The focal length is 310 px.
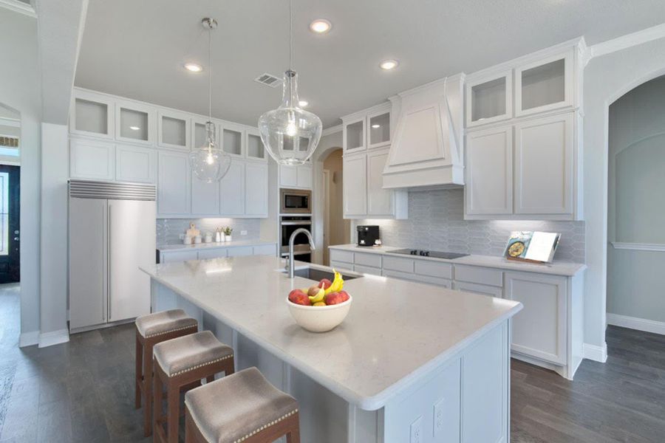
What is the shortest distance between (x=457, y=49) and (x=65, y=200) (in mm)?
4309

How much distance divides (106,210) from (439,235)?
13.3 feet

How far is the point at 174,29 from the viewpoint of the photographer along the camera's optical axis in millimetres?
2457

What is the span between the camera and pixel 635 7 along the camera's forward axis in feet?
7.38

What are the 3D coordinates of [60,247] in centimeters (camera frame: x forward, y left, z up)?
(334, 294, -28)

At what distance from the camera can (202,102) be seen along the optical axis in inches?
162

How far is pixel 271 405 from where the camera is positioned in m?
1.14

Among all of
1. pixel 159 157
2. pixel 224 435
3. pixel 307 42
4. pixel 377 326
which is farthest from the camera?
pixel 159 157

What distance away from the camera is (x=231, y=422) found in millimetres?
1054

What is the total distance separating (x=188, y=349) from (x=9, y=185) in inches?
258

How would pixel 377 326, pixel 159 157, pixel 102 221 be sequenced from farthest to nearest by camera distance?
1. pixel 159 157
2. pixel 102 221
3. pixel 377 326

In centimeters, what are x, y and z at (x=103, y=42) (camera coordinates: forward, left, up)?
(263, 196, 153)

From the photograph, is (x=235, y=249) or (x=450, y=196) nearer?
(x=450, y=196)

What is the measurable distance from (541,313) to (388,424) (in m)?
2.37

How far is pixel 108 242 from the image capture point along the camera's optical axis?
11.9 feet

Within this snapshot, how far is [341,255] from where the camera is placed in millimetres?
4488

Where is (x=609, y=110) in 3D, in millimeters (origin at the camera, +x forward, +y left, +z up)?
(3609, -3251, 1303)

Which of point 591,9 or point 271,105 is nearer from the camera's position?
point 591,9

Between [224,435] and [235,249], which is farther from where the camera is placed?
[235,249]

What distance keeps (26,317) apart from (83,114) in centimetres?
242

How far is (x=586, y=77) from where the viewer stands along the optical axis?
2863 mm

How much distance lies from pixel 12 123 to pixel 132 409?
16.7 ft

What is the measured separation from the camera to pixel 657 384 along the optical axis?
2.42m
